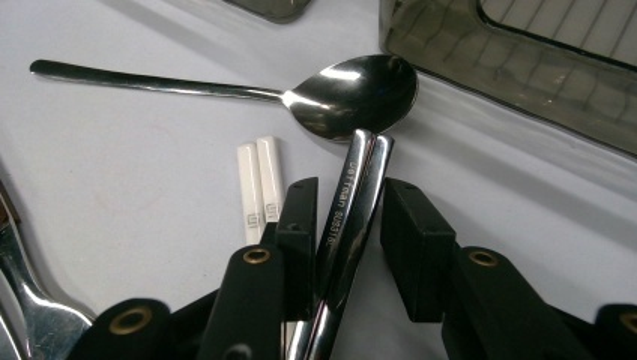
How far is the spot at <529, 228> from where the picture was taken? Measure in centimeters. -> roughly 10.4 cm
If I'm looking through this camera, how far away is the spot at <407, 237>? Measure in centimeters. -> roughly 7.4 cm
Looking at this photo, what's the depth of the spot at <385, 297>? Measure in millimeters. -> roughly 103 mm
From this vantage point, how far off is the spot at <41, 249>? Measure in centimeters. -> roughly 12.6 cm
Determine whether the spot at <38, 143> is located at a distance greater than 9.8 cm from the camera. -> yes
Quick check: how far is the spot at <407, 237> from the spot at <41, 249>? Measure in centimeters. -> roughly 13.8 cm
